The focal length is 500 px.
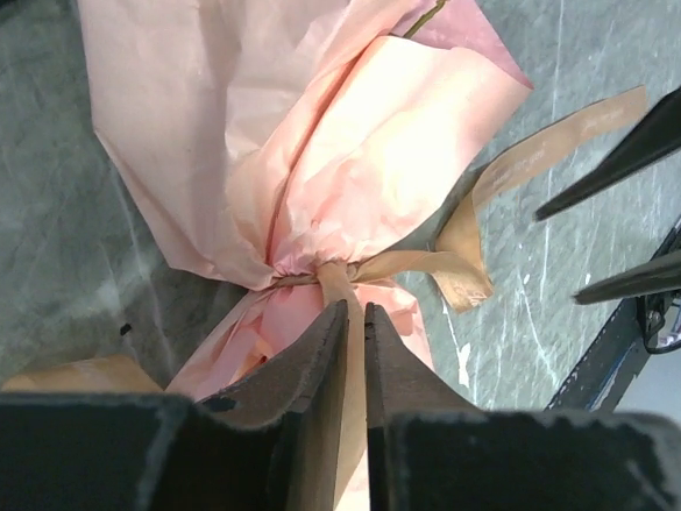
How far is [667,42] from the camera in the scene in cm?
45.1

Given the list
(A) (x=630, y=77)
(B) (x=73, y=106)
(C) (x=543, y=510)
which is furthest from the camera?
(A) (x=630, y=77)

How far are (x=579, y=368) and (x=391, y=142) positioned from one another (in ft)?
1.174

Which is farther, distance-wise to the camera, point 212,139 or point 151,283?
point 151,283

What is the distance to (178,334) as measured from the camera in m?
0.195

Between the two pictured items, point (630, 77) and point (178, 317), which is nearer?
point (178, 317)

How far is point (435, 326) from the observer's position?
297 mm

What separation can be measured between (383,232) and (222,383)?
0.081 m

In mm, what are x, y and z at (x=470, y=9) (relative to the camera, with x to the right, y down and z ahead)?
(58, -108, 216)

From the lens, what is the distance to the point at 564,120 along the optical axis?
0.349 meters

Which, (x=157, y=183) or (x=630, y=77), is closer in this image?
(x=157, y=183)

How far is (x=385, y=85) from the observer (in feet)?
0.558

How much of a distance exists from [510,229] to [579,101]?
4.71 inches

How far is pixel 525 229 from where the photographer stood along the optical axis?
0.344m

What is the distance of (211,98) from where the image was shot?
136 millimetres

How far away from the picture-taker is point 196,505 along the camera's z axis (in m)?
0.042

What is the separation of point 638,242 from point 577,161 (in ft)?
0.587

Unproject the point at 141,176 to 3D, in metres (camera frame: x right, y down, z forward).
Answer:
(-0.059, -0.023, 0.153)

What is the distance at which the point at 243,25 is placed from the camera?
0.124 m

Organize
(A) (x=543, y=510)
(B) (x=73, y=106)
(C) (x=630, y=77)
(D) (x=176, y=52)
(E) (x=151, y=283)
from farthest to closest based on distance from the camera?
(C) (x=630, y=77) → (E) (x=151, y=283) → (B) (x=73, y=106) → (D) (x=176, y=52) → (A) (x=543, y=510)

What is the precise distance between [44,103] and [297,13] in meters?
0.084

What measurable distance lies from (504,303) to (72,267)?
0.268 m

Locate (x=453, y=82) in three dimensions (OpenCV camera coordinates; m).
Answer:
(0.044, -0.068, 0.193)
